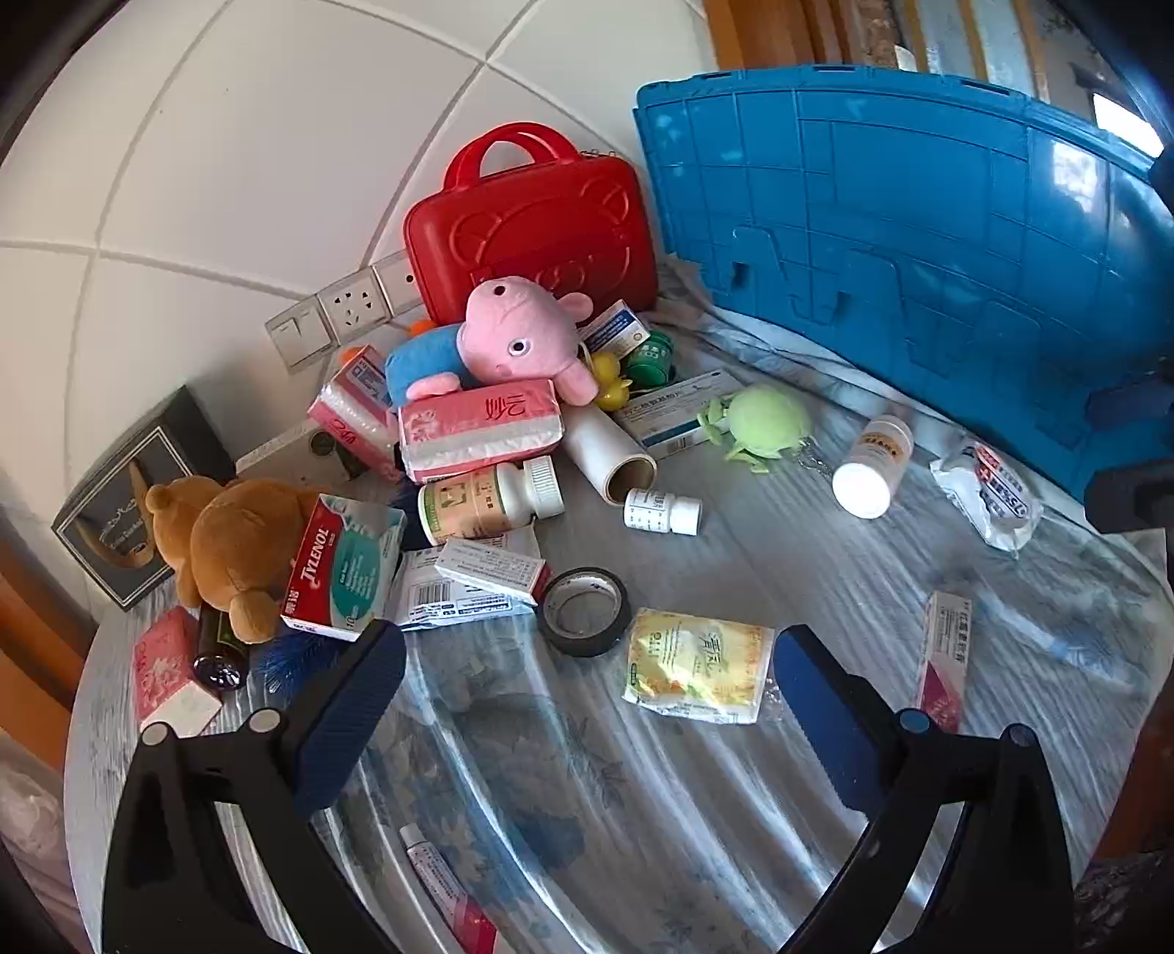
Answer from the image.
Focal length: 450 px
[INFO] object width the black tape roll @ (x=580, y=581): 0.056 metres
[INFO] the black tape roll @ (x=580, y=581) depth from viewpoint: 0.281 metres
